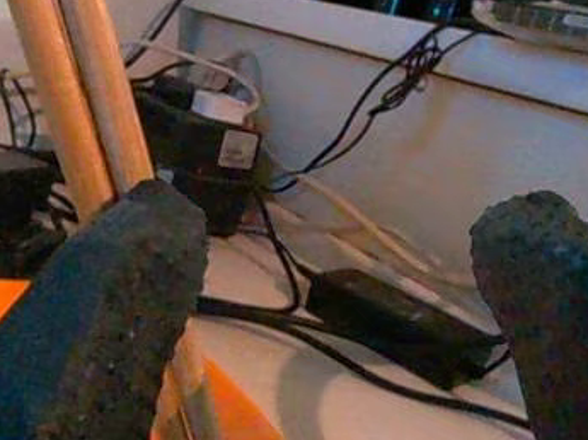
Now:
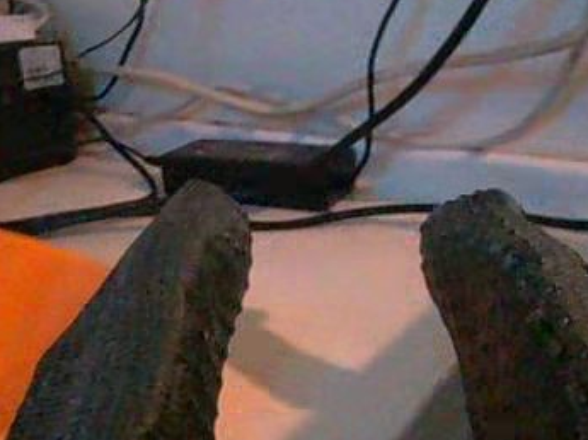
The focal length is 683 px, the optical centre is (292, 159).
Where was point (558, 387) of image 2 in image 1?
on the gripper
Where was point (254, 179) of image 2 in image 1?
[392, 333]
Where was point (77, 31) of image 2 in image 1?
[277, 125]
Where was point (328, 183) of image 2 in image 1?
[459, 363]
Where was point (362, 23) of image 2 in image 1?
hidden
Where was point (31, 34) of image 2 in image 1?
[240, 119]
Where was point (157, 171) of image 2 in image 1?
[304, 281]
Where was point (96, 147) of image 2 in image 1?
[257, 233]
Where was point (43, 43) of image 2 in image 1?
[247, 130]
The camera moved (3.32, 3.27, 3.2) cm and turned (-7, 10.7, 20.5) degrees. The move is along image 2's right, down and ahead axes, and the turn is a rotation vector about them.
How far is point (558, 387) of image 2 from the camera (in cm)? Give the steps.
Same point in image 1: it moves with the camera, so can't triangulate
Estimated depth ~ 6.5 cm
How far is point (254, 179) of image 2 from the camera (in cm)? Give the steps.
Same point in image 1: (392, 333)
Lens distortion: small
Without the rotation = (392, 333) rotated by (7, -10.7, -20.5) degrees = (304, 224)
Parallax in x = 304 - 254 = 50 px
Pixels from centre = 304 - 292 = 12 px
Depth = (focal length * move right - pixels from centre * move ahead) / parallax = (683 * 3.32 - 12 * 3.2) / 50 = (2267.56 - 38.4) / 50 = 2229.16 / 50 = 44.6 cm
